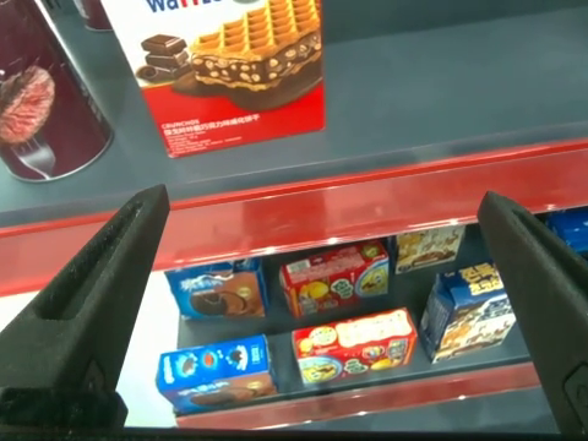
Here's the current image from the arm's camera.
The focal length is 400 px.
Compared with the waffle box at (226, 61), the surface at (430, 359) is farther from the lens by 0.32 metres.
The depth of the maroon chip can at (5, 85) is 0.18 metres.
The distance separating the surface at (257, 164) and the maroon chip can at (5, 85) is roughly 0.12 metres.
Along the camera's viewing axis, the surface at (30, 192) is 0.22 metres out.
The depth at the surface at (17, 414) is 0.06 metres.
Between the surface at (357, 385) and the surface at (179, 249), the one more in the foreground is the surface at (179, 249).
